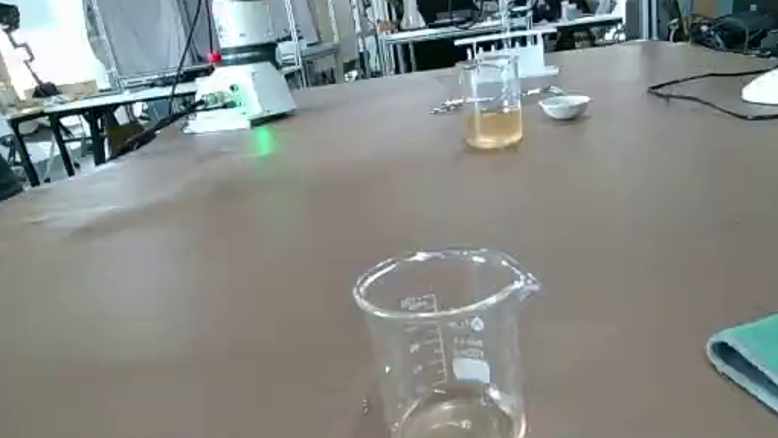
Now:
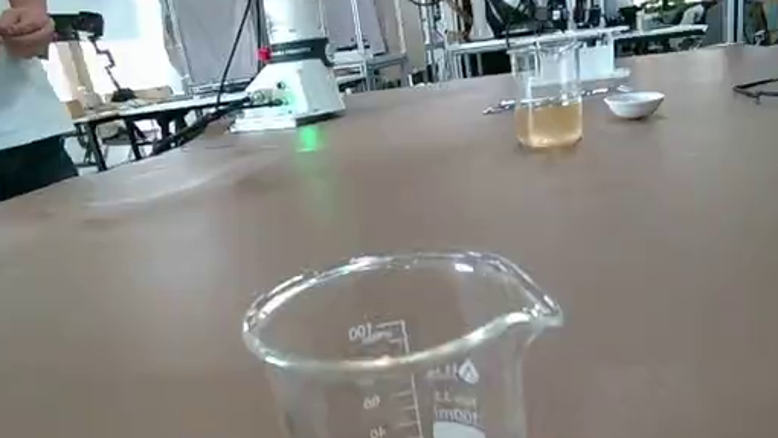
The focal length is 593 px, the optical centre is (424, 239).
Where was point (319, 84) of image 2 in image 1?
[271, 86]
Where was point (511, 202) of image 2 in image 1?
[470, 199]
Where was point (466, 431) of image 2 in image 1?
[475, 363]
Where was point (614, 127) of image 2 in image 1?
[548, 127]
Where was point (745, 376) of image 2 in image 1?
[649, 322]
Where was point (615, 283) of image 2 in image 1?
[559, 263]
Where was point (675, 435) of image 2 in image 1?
[604, 361]
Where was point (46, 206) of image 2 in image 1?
[28, 215]
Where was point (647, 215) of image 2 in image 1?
[580, 208]
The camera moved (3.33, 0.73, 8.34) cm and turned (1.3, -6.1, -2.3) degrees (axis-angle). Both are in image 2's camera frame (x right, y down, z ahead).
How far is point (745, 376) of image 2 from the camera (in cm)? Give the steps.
Match in image 1: (649, 322)
Lens distortion: small
Without the rotation = (649, 322) rotated by (-1.3, 6.1, 2.3) degrees = (721, 351)
Disparity in y = 351 − 376 = -25 px
Pixels from centre = 351 − 239 = 112 px
Depth = (focal length × move down − pixels from centre × move ahead) / disparity = (593 × 0.73 − 112 × 8.34) / (-25) = (432.89 − 934.08) / (-25) = -501.19 / (-25) = 20.0 cm
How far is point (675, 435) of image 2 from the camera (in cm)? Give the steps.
Match in image 1: (604, 361)
Lens distortion: small
Without the rotation = (604, 361) rotated by (-1.3, 6.1, 2.3) degrees = (671, 389)
Disparity in y = 389 − 435 = -46 px
Pixels from centre = 389 − 239 = 150 px
Depth = (focal length × move down − pixels from centre × move ahead) / disparity = (593 × 0.73 − 150 × 8.34) / (-46) = (432.89 − 1251) / (-46) = -818.11 / (-46) = 17.8 cm
